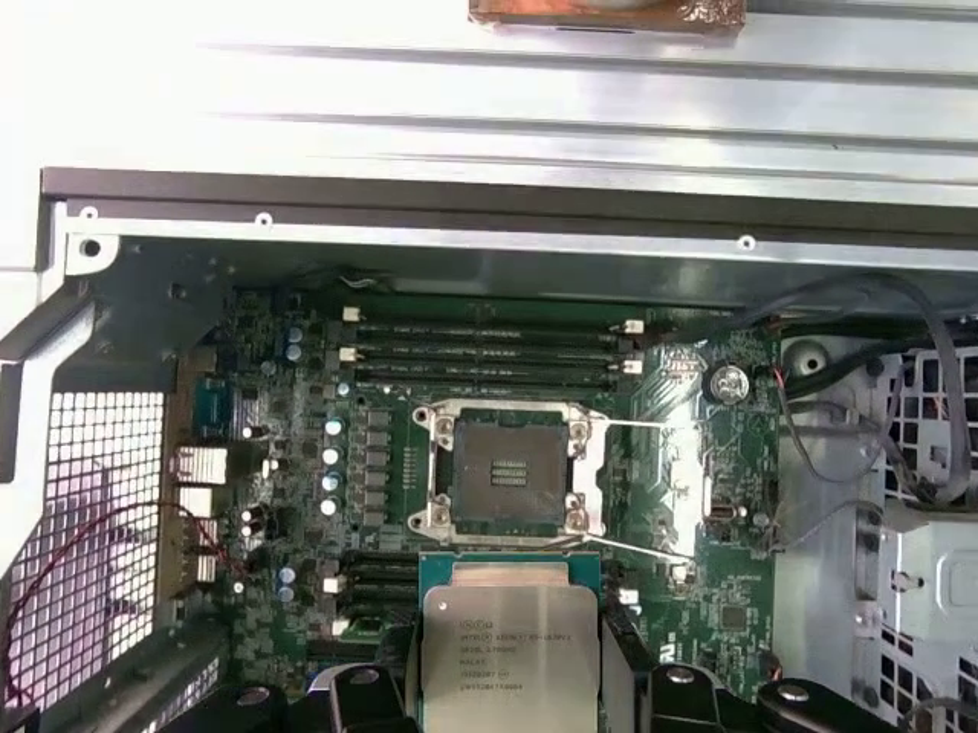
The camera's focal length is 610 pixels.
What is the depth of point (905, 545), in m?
0.237
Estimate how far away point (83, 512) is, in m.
0.226
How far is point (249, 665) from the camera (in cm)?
31.3
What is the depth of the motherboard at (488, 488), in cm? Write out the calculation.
Real size ≈ 28.6 cm
Edges: (223, 487), (776, 491)
Size in pixels = √((776 − 223)² + (491 − 487)²) = 553 px
Distance from the camera = focal length × real size ÷ size in pixels = 610 × 28.6 ÷ 553 = 31.5 cm
